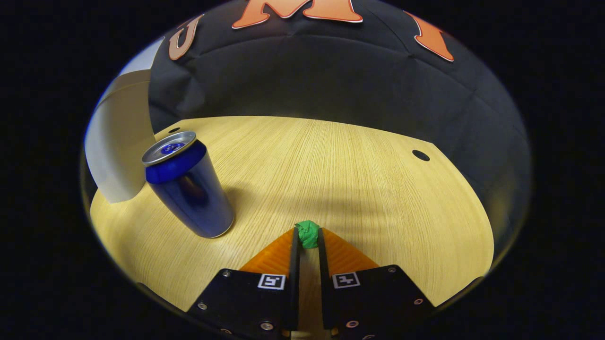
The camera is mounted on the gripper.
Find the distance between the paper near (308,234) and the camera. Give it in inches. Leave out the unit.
5.0
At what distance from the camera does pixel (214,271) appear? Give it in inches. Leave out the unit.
3.8
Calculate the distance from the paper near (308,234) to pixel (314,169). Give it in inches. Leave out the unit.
5.0
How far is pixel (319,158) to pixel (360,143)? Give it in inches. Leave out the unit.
5.0
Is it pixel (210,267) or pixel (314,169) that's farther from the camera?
pixel (314,169)
